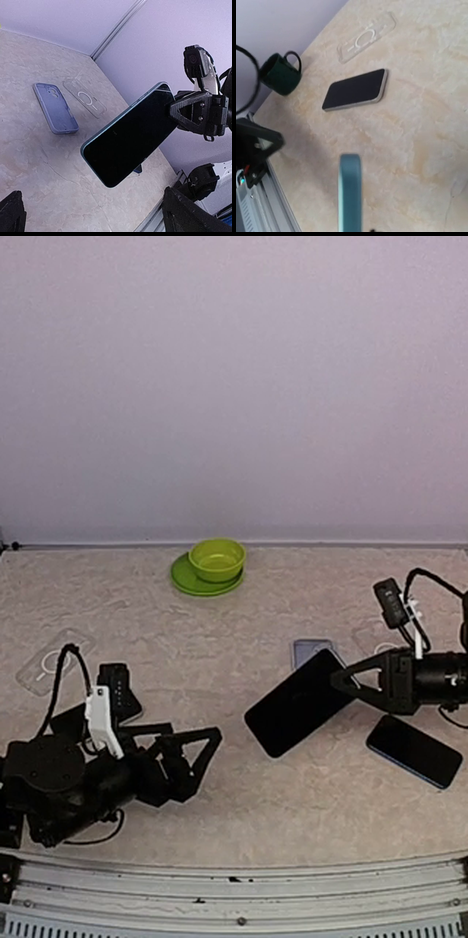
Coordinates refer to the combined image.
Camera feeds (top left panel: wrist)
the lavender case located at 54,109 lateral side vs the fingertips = left
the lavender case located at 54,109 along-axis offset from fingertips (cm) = 30.5
